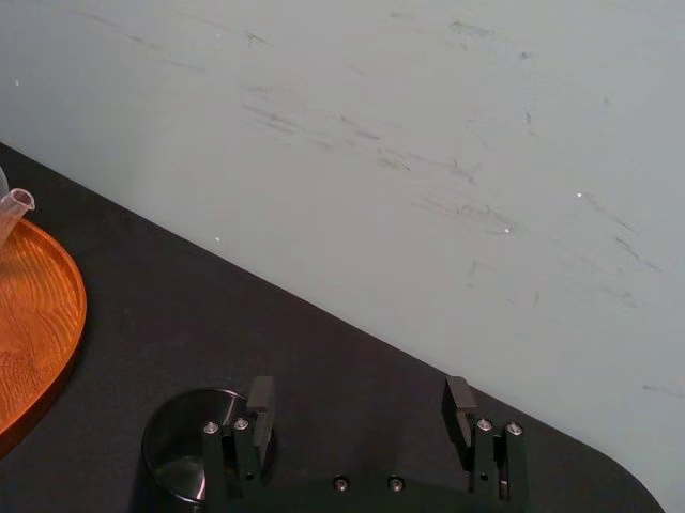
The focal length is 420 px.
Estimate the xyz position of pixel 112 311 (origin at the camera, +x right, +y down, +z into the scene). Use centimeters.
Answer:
(-18.9, 4.0, 34.2)

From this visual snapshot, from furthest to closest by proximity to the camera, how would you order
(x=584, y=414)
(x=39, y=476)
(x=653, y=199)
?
(x=584, y=414)
(x=653, y=199)
(x=39, y=476)

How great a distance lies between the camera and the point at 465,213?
0.392 m

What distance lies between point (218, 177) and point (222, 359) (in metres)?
0.205

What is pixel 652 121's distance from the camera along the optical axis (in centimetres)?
32.7

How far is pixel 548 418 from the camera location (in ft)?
1.432

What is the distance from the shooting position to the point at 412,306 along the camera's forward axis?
0.437m

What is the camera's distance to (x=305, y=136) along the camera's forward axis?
1.343 ft

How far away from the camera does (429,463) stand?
0.326 m

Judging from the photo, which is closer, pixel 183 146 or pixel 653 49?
pixel 653 49

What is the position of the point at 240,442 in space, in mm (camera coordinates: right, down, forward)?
(-36, 63, 146)

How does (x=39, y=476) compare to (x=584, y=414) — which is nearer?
(x=39, y=476)

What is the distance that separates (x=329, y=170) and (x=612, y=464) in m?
0.407

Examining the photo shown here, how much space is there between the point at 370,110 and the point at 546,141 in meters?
0.154

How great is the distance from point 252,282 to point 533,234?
0.932 ft

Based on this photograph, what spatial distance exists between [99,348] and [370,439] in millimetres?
214

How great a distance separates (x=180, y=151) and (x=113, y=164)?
9.3 centimetres

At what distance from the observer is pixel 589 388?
0.415 meters

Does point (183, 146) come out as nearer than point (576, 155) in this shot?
No

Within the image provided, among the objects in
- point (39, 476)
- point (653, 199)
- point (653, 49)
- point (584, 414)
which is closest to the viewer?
point (39, 476)

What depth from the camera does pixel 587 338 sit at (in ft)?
1.309

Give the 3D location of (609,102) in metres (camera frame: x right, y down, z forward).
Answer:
(0.210, -0.128, 0.331)

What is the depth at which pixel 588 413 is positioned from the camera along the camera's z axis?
16.69 inches
